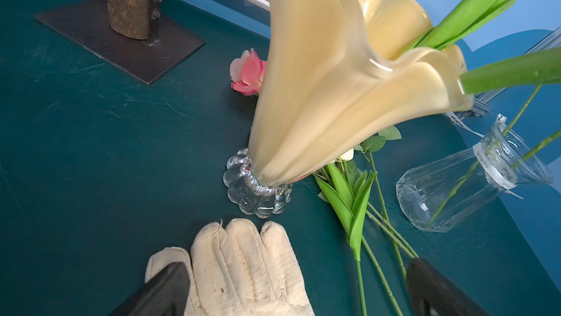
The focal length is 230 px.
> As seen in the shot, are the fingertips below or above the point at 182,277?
above
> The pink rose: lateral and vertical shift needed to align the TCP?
0.076 m to the left, 0.019 m up
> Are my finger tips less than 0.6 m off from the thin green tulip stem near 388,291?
yep
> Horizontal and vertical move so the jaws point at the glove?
0.050 m to the left, 0.120 m down
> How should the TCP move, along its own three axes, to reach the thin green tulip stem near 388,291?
0.112 m to the right, 0.204 m down, 0.104 m forward
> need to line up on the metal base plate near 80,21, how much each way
0.273 m to the left, 0.077 m up
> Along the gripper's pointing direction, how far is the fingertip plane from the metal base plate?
about 0.248 m
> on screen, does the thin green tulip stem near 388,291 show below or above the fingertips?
below
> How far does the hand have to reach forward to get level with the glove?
about 0.069 m
